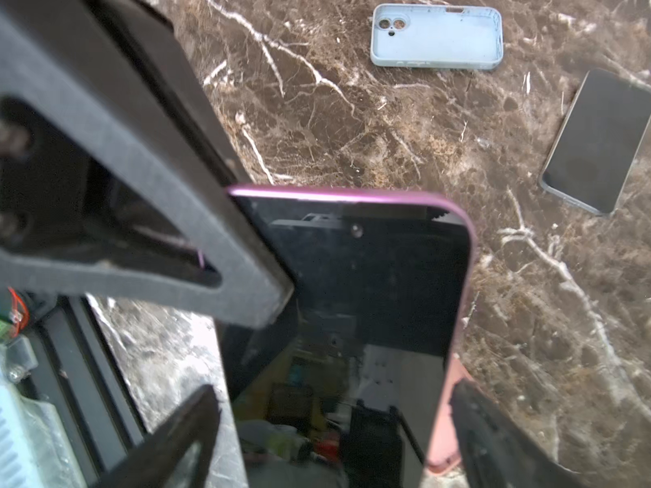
point-to-point distance the light blue empty case at (436, 38)–the spot at pixel (180, 336) ... 417 mm
depth at the spot at pixel (414, 103) ... 303 mm
the spot at pixel (180, 336)-to-light blue empty case at (436, 38) depth gap ... 43 mm
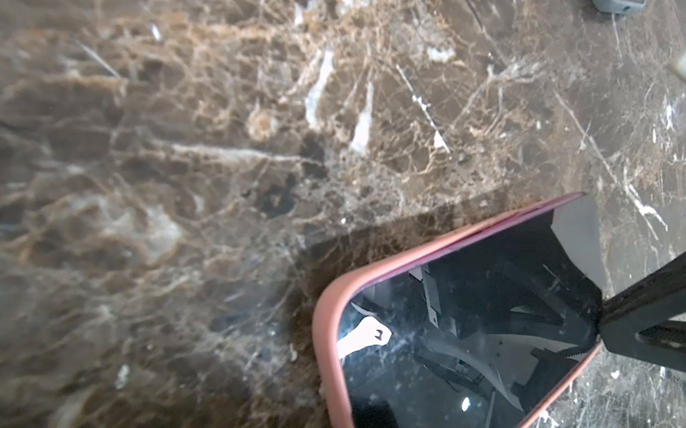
point-to-point distance the pink phone case at (331, 317)–the spot at pixel (104, 136) ... 60 mm
depth at the spot at pixel (115, 109) ... 83 mm
the pink phone case at (331, 317)-to-spot at pixel (554, 74) depth gap ... 101 mm
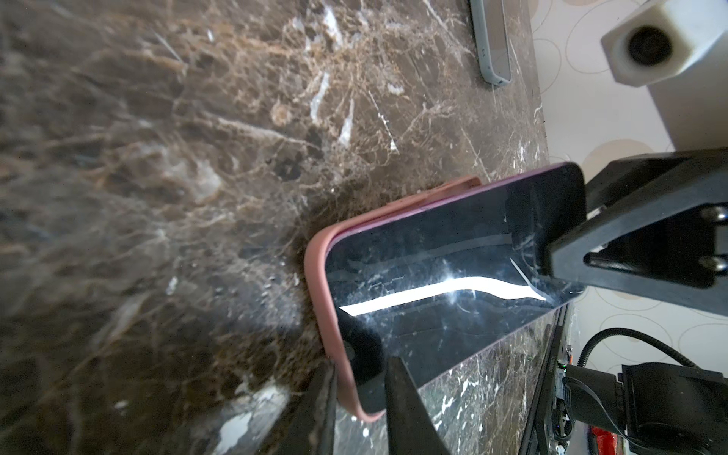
point-to-point distance the spot at pixel (367, 27)–the screen at (433, 243) ... 109 mm
depth at the spot at pixel (440, 41) ... 191 mm
the spot at pixel (123, 171)-to-spot at pixel (535, 354) depth gap ... 256 mm
